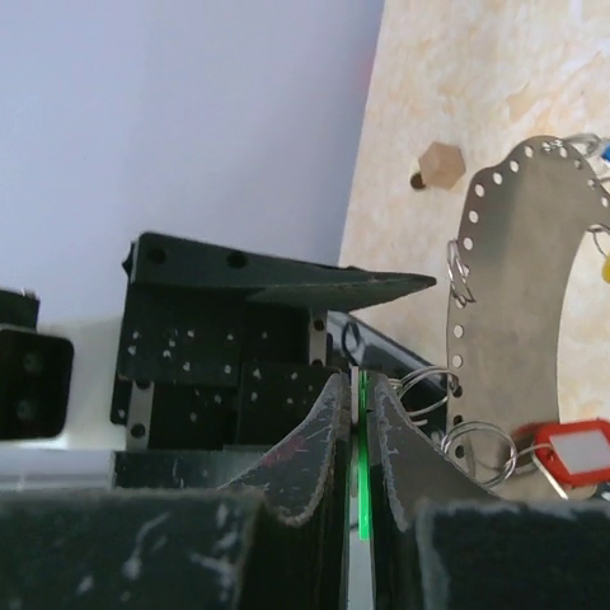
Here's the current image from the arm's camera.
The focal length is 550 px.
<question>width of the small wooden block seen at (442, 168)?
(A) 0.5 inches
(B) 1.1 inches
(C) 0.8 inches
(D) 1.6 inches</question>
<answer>(D) 1.6 inches</answer>
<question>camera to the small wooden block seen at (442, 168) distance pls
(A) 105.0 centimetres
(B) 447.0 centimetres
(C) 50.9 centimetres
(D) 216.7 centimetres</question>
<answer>(C) 50.9 centimetres</answer>
